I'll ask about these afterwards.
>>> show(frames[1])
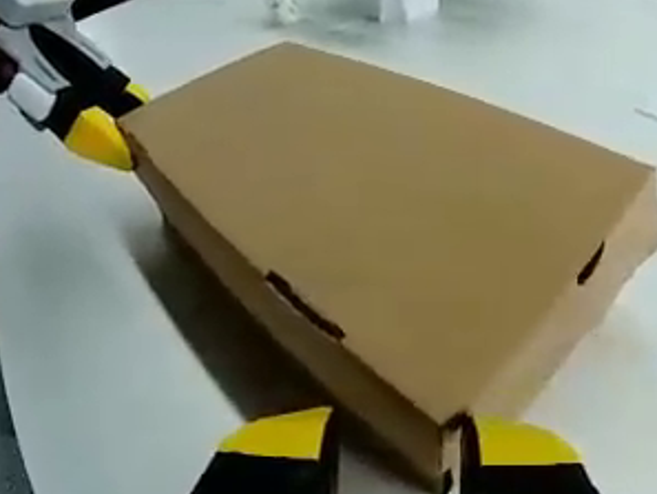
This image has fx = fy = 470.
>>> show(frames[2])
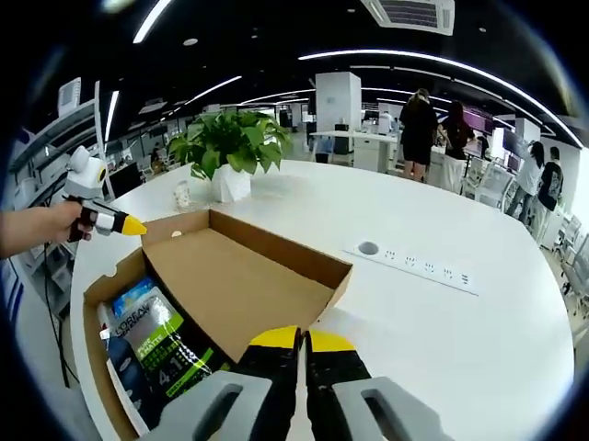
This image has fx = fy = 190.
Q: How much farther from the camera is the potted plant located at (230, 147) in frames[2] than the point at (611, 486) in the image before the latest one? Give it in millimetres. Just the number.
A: 311
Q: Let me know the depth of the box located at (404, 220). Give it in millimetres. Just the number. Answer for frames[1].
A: 165
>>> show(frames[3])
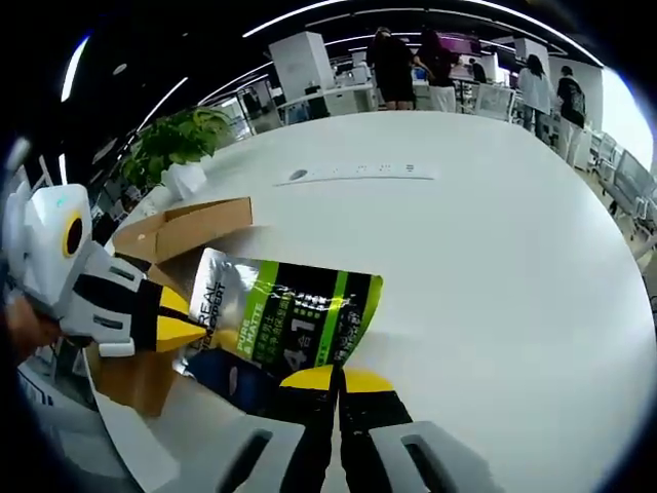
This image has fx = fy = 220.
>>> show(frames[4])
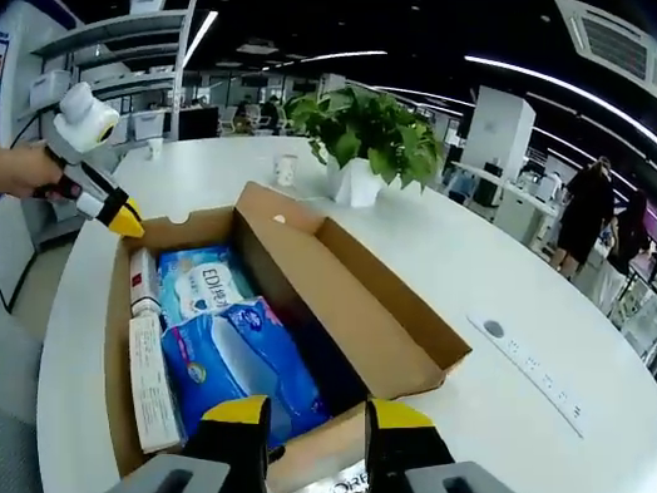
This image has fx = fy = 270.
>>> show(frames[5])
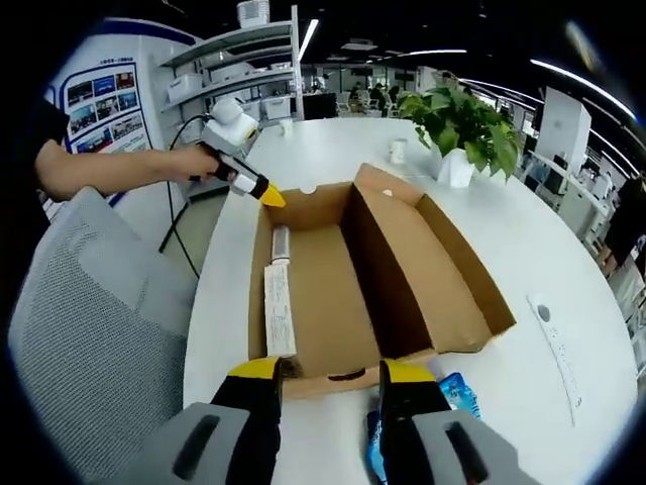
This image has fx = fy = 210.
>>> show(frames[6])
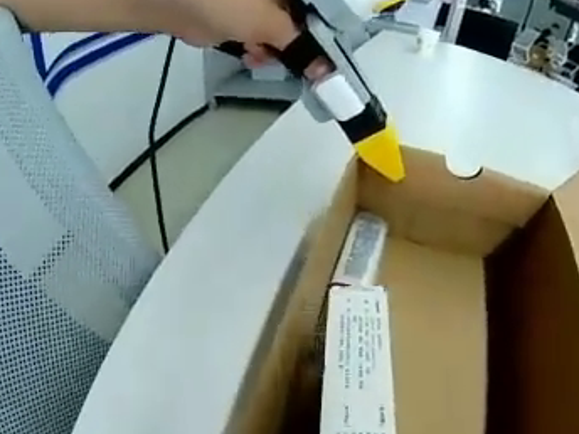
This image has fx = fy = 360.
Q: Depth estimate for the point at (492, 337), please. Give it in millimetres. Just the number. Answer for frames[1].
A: 124
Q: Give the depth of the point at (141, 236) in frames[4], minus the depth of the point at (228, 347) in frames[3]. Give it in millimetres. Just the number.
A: 116
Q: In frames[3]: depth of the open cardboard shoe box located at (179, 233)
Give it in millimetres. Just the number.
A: 177
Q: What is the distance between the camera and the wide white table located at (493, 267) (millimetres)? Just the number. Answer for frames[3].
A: 175
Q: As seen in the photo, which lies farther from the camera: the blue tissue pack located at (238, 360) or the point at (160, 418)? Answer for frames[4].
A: blue tissue pack located at (238, 360)
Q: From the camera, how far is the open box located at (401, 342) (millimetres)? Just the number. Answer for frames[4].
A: 257
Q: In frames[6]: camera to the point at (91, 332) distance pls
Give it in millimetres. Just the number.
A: 239
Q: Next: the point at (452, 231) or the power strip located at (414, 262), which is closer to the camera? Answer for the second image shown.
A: power strip located at (414, 262)
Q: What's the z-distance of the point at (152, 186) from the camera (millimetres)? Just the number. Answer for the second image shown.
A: 991
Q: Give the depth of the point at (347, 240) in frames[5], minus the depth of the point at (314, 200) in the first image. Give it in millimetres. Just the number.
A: 188
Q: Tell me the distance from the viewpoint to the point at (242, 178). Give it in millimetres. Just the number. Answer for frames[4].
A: 733
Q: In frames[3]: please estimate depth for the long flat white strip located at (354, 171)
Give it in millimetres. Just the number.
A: 355
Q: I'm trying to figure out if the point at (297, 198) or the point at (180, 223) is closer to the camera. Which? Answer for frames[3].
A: point at (180, 223)
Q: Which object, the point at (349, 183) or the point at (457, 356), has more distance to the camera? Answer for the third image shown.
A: point at (349, 183)
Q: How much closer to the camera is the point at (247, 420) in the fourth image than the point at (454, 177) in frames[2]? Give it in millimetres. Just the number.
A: 1841
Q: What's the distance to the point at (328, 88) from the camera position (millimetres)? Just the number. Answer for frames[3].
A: 3837
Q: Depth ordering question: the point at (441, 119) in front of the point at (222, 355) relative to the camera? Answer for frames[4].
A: no
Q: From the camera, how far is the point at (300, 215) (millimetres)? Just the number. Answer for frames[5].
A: 365
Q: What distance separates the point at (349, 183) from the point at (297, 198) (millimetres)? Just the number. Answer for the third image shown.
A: 89
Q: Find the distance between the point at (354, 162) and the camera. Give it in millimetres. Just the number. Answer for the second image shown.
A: 2918
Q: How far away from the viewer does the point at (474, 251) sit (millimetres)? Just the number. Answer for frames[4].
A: 592
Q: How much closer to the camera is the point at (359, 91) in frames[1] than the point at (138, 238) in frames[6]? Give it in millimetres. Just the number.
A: 44
